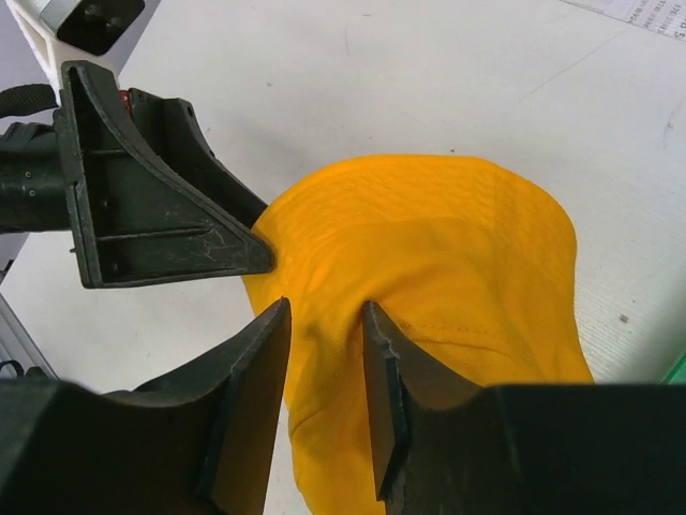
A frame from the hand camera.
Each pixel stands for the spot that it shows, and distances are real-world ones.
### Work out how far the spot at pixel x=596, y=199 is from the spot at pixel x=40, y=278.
about 746 millimetres

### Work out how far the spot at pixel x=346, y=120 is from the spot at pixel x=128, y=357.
about 408 millimetres

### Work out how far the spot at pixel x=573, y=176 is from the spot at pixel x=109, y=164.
about 356 millimetres

